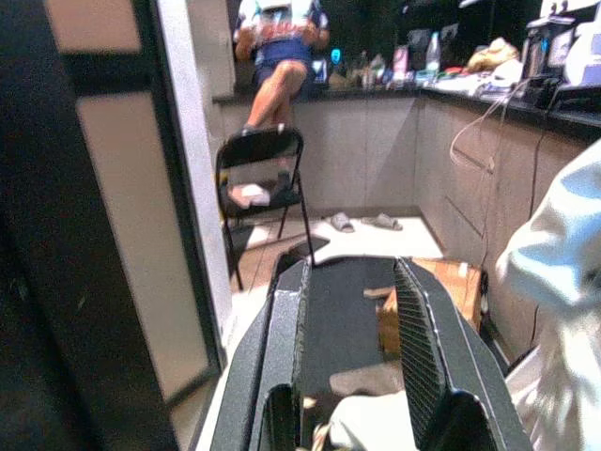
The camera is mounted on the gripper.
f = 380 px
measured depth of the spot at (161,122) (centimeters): 90
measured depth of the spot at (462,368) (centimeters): 7
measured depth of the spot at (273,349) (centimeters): 8
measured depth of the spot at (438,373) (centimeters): 7
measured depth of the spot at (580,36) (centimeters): 113
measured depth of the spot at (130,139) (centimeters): 83
